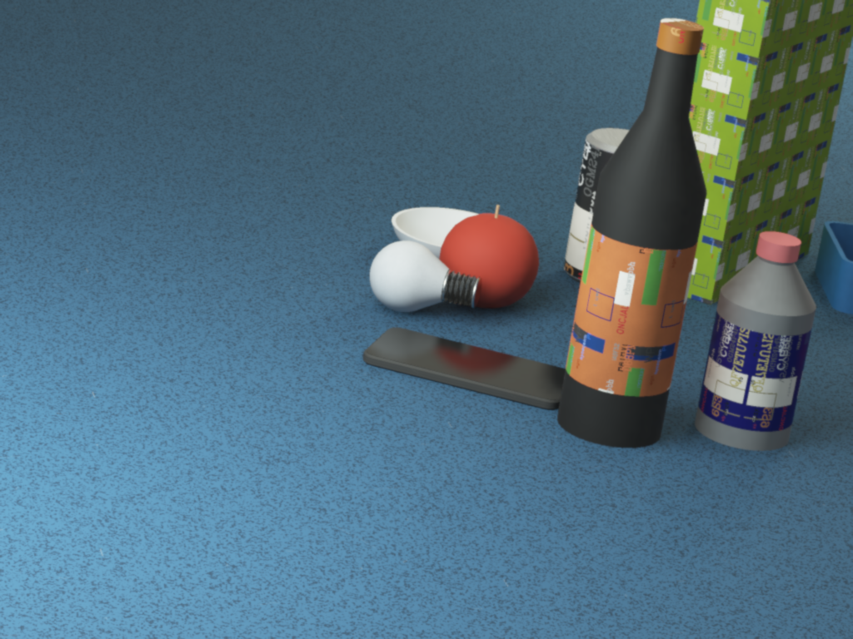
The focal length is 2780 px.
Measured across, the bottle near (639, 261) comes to 7 cm.
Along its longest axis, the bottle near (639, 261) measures 31 cm.
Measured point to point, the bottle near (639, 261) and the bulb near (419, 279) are 27 cm apart.
